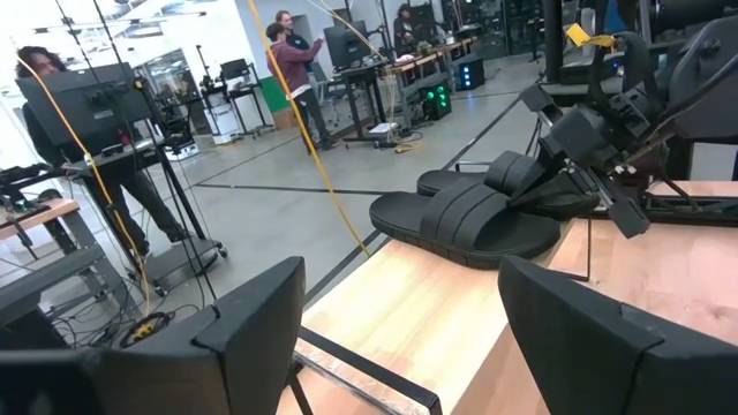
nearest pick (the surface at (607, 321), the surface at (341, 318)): The surface at (607, 321)
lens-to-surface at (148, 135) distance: 2.41 m
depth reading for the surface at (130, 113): 2.22 m
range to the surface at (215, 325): 0.07 m
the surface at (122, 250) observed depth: 2.41 m
